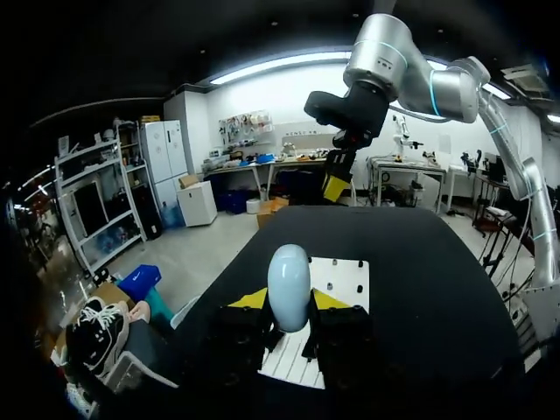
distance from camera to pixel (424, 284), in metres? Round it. 0.31 m.
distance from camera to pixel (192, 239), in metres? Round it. 2.25 m.
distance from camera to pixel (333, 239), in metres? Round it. 0.53 m.
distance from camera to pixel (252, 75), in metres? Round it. 2.65 m.
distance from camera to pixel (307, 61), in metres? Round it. 2.26 m.
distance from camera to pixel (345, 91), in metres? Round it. 2.43 m.
